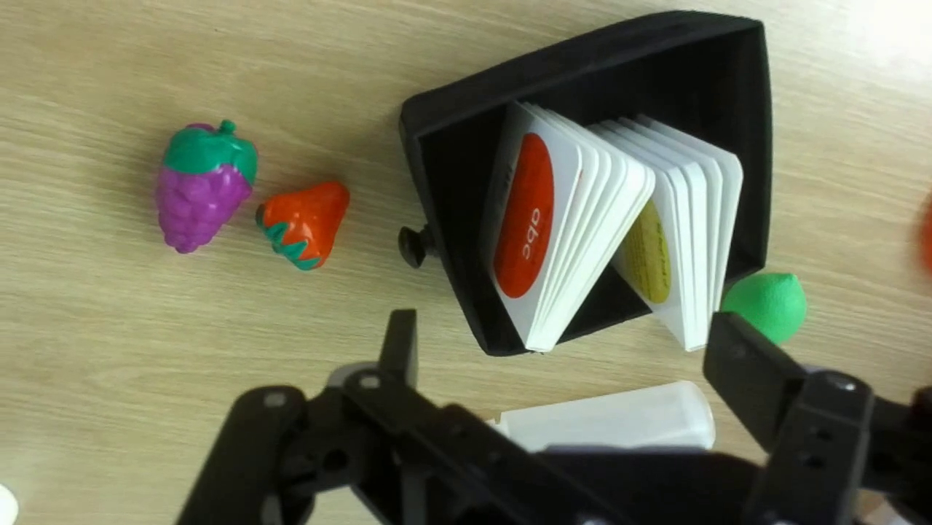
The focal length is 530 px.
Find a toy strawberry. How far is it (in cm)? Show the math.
Position in the image: (305, 222)
Edges: (298, 190), (319, 266)
Size in pixels = √((319 − 298)² + (266 − 190)²) = 79 px
True size ≈ 4.2 cm
Depth = focal length × true size ÷ size in pixels = 530 × 4.2 ÷ 79 = 28.2 cm
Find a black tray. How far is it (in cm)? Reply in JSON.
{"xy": [583, 55], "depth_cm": 25.1}
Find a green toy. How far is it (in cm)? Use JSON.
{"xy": [767, 305], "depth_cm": 35.4}
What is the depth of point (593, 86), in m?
0.301
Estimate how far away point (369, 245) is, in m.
0.332
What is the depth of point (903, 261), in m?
0.399
